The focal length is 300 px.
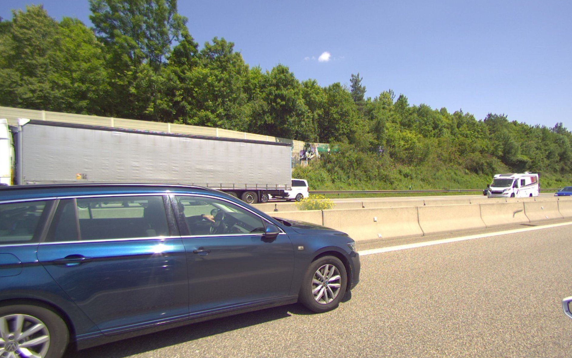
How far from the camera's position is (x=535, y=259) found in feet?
19.4

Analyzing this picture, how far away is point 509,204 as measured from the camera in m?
11.9

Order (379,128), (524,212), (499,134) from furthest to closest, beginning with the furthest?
(499,134)
(379,128)
(524,212)

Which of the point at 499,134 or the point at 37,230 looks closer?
the point at 37,230

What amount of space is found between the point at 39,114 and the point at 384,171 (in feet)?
130

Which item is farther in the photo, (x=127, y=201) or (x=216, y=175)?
(x=216, y=175)

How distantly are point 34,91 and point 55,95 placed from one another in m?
1.27

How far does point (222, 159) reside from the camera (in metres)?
17.2

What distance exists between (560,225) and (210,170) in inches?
620

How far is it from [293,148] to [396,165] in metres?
36.0

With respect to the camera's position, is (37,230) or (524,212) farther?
(524,212)

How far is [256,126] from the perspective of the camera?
36095 millimetres

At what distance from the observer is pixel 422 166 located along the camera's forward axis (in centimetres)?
5257

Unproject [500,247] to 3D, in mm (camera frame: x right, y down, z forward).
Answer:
(5149, 1572, 7071)

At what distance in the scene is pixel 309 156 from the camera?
4400 cm

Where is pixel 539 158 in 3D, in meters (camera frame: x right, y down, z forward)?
(65.56, -5.19, 76.43)

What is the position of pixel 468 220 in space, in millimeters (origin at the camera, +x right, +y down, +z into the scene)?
(6236, 1358, 10083)

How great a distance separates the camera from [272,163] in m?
18.9

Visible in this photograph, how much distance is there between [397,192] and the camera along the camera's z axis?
3697 centimetres

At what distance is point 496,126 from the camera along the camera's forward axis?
7476 cm

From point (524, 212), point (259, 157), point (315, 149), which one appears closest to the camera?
point (524, 212)

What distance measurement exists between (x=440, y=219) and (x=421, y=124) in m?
60.8

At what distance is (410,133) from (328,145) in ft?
78.0
